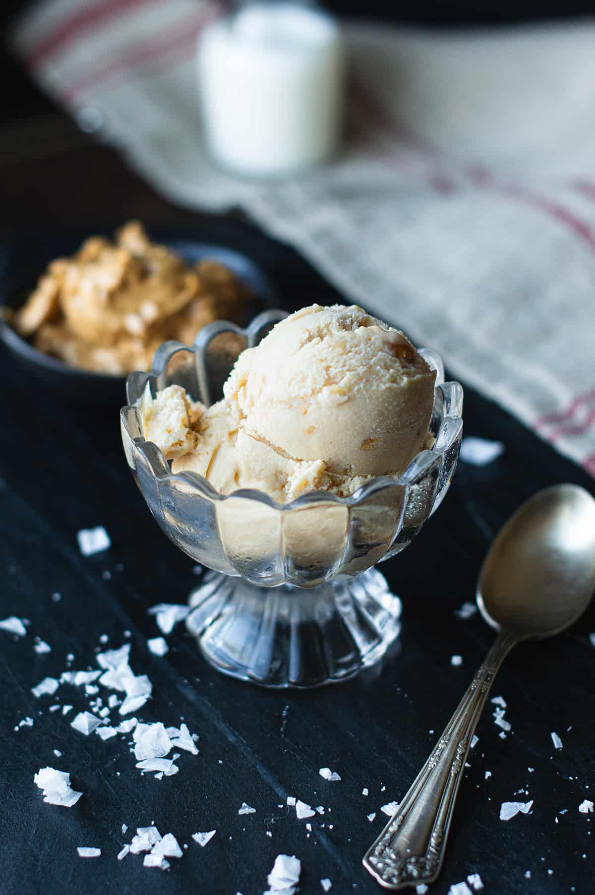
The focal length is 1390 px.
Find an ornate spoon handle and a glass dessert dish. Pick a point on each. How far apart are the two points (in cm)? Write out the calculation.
Ornate spoon handle: at (433, 791), depth ~ 38.2 cm
Glass dessert dish: at (292, 548), depth ~ 38.1 cm
Offset in the image plane ~ 7.7 cm
Depth offset = 38.2 - 38.1 = 0.1 cm
Straight-line distance = sqrt(offset in the image plane**2 + depth offset**2) = sqrt(7.7**2 + 0.1**2) = 7.7 cm
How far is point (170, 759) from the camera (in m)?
0.398
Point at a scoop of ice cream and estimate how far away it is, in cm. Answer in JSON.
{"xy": [305, 410], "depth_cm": 39.2}
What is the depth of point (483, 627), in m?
0.439
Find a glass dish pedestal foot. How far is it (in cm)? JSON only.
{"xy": [293, 627], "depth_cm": 43.2}
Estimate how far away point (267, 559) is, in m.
0.387
